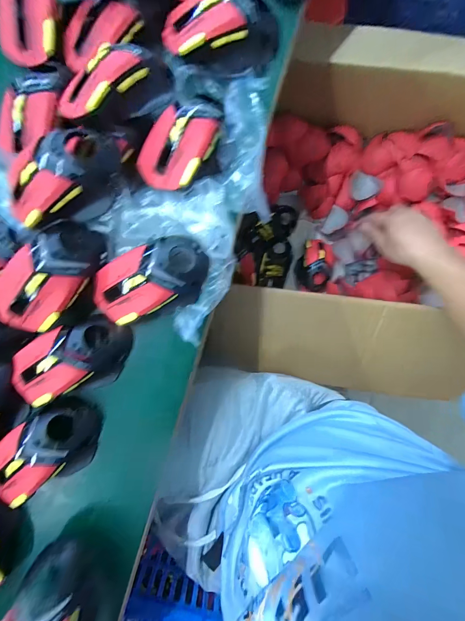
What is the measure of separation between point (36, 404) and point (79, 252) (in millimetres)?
160

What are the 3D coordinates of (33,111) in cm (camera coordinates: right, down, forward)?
(-18.6, -18.6, 26.2)

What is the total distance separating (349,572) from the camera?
0.611 feet

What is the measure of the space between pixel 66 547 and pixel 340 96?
748 millimetres

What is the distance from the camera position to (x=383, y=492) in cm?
22.0

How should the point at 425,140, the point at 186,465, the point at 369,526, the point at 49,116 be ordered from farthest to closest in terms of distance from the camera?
the point at 425,140, the point at 186,465, the point at 49,116, the point at 369,526

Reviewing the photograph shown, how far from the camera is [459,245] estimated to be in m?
0.516

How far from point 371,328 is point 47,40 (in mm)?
526

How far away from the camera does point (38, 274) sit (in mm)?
252

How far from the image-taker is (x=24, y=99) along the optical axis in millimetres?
264

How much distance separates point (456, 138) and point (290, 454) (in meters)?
0.628

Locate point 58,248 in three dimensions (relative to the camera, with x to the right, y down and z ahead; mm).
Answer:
(-161, -57, 259)

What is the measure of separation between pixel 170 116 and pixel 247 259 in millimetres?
316

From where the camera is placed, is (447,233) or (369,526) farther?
(447,233)

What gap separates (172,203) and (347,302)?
0.298m

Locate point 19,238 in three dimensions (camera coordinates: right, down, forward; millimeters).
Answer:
(-209, -71, 275)

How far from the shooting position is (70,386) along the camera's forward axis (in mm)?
279

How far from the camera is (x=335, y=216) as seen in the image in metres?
0.599

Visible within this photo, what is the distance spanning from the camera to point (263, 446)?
0.383m

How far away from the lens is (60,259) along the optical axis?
0.258m

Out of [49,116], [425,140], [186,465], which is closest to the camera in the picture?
[49,116]

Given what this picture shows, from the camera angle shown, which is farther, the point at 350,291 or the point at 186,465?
the point at 350,291

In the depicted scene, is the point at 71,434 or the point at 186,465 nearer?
the point at 71,434
